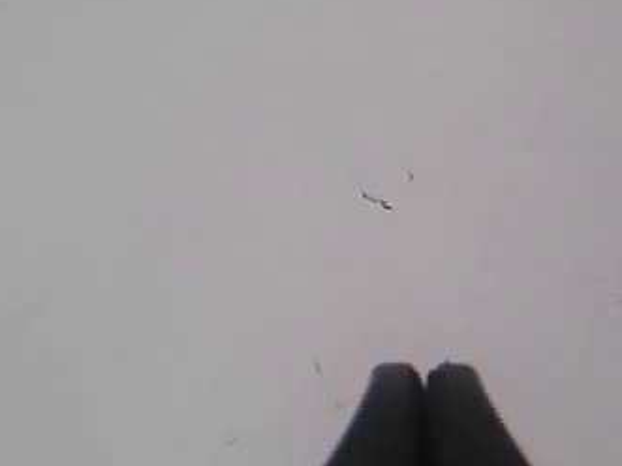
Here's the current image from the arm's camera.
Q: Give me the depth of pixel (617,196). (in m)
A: Roughly 0.327 metres
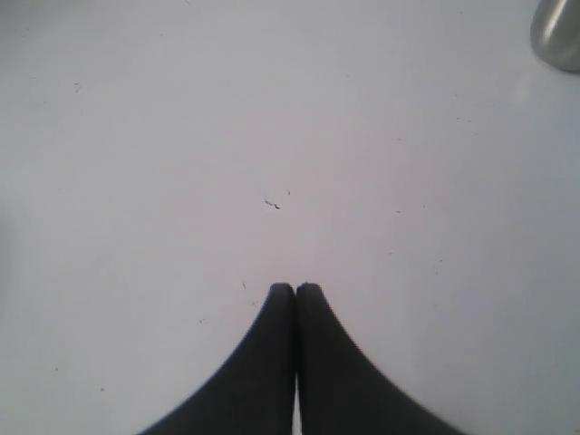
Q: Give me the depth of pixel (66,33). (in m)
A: Roughly 0.530 metres
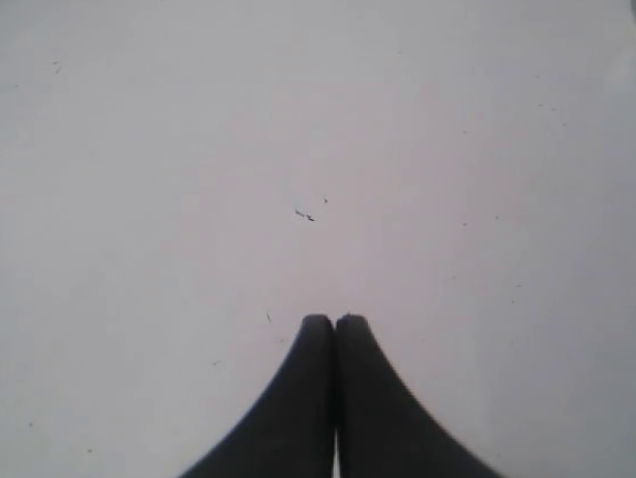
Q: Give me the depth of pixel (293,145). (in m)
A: Roughly 0.380 metres
